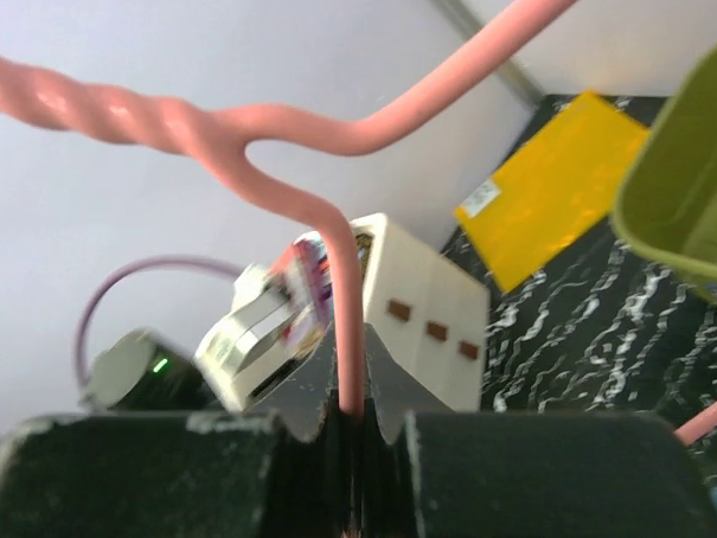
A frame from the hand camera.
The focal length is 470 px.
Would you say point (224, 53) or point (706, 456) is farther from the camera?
point (224, 53)
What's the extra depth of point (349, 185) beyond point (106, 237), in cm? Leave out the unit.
13.5
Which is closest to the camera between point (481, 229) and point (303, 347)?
point (303, 347)
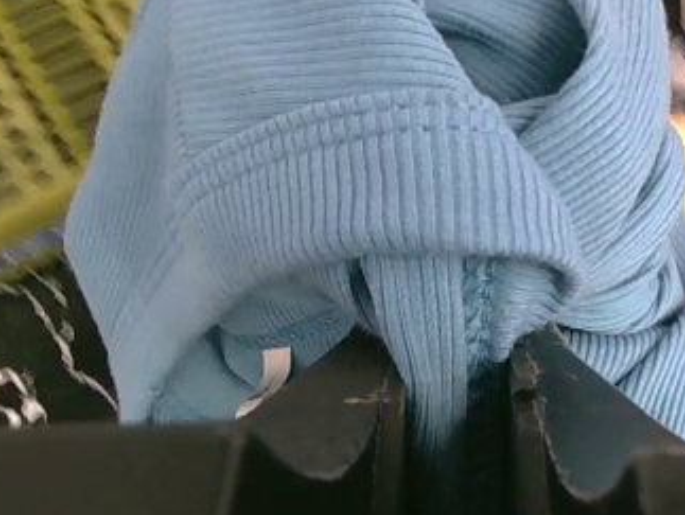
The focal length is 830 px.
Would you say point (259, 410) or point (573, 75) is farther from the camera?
point (573, 75)
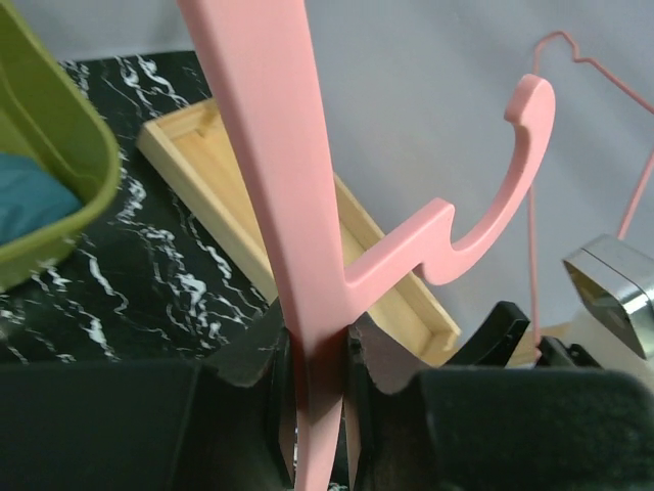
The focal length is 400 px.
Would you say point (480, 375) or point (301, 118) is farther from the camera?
point (301, 118)
